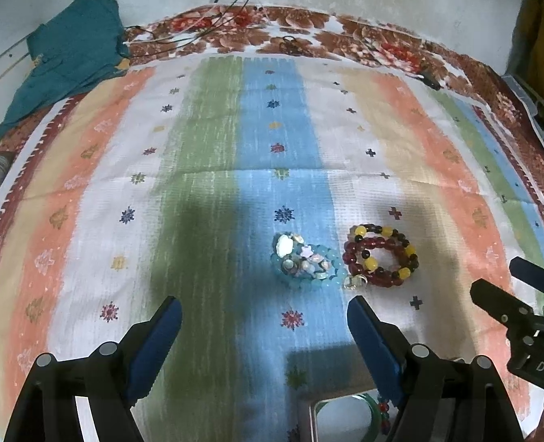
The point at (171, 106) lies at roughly 389 mm from the camera.
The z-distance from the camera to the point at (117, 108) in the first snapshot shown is 391 mm.
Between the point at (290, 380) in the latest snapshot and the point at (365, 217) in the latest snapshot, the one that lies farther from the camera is the point at (365, 217) in the latest snapshot.
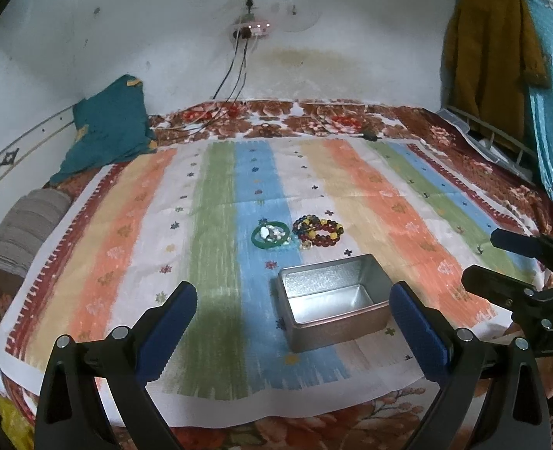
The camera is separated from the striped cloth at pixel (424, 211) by 528 mm.
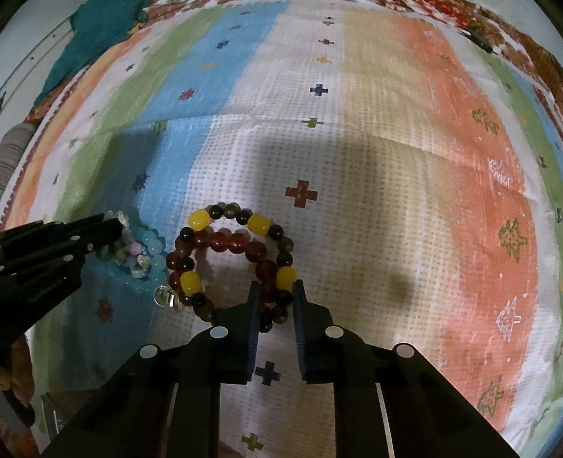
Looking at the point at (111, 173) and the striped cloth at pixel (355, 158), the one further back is the point at (111, 173).
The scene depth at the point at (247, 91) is 189 mm.
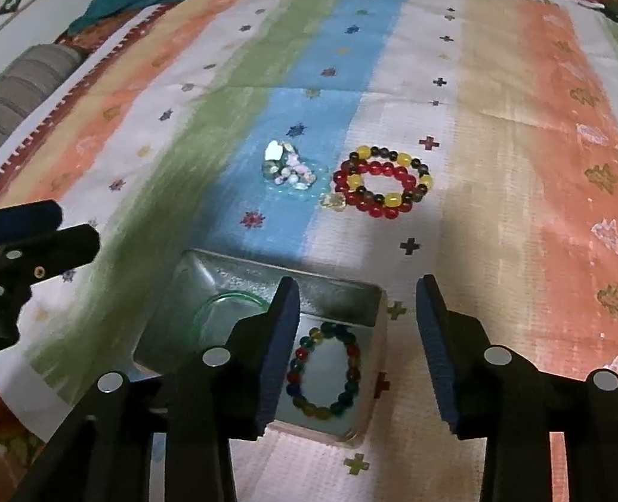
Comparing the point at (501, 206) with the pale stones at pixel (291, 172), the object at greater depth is the pale stones at pixel (291, 172).
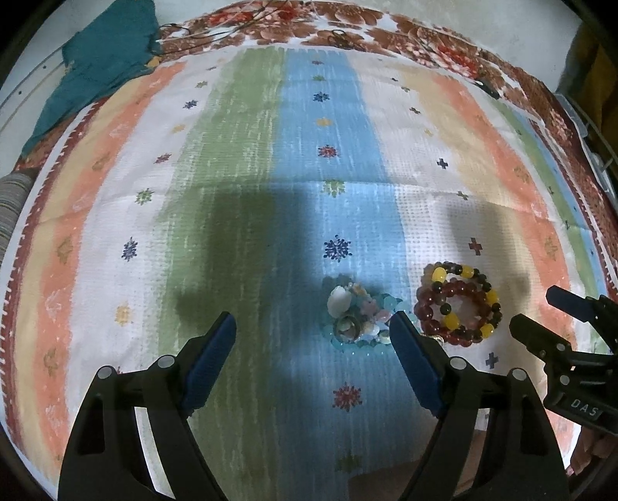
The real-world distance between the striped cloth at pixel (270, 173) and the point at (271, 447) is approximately 232 mm.
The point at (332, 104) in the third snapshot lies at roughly 171 mm from the camera.
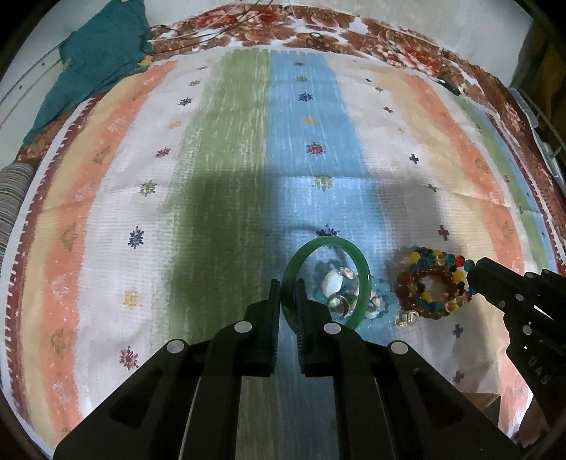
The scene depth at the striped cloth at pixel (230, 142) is 237 mm.
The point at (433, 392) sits 41 mm from the camera.
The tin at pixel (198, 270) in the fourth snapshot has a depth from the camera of 258 mm.
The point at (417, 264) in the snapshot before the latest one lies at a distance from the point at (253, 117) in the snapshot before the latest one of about 247 mm.
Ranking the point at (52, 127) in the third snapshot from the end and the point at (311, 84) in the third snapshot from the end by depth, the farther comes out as the point at (52, 127) in the third snapshot from the end.
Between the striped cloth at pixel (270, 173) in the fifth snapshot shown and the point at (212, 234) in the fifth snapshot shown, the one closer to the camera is the point at (212, 234) in the fifth snapshot shown.
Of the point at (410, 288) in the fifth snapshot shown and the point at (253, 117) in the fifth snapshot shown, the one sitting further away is the point at (253, 117) in the fifth snapshot shown.
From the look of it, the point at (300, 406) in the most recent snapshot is 135 mm from the camera.
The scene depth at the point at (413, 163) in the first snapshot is 348 mm.
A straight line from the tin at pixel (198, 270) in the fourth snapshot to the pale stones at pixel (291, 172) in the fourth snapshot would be 138 mm long.
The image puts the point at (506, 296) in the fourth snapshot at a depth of 250 mm.
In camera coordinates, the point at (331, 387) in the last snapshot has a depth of 145 mm.
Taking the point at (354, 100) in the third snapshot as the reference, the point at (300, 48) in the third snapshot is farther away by 39 mm.
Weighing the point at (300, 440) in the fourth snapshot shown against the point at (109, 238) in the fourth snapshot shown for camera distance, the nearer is the point at (300, 440) in the fourth snapshot shown.
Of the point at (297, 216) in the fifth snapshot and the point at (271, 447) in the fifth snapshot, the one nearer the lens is the point at (271, 447) in the fifth snapshot.
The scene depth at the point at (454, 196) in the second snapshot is 592 mm.
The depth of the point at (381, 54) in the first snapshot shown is 591 mm.
